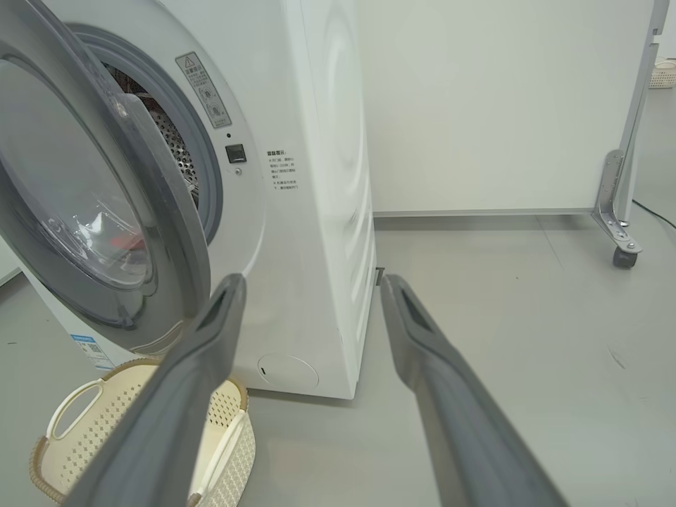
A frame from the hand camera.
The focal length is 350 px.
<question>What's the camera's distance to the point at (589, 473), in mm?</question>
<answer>487 mm</answer>
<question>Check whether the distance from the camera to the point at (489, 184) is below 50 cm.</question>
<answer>no</answer>
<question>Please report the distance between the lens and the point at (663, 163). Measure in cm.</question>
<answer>129.9 cm</answer>
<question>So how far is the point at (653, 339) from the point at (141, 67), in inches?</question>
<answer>36.7 in</answer>
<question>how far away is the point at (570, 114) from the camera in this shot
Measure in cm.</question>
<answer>83.7 cm</answer>
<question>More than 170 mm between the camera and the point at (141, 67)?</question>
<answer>yes</answer>
